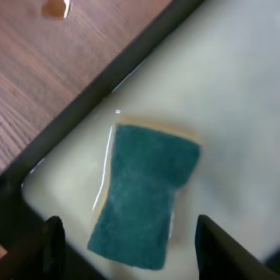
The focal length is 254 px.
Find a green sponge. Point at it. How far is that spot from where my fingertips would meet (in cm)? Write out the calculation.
Where the fingertips would meet: pixel (127, 229), depth ≈ 9.5 cm
Green sponge: pixel (145, 193), depth ≈ 15.7 cm
Ahead = object depth − fingertip depth = 15.7 − 9.5 = 6.2 cm
Right of the fingertips ≈ 1.1 cm
Down from the fingertips ≈ -0.1 cm
Total distance = √(ahead² + right² + down²) = √(6.2² + 1.1² + (-0.1)²) = 6.3 cm
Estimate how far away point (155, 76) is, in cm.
17.1
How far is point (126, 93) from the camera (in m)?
0.174
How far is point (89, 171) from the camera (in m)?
0.183
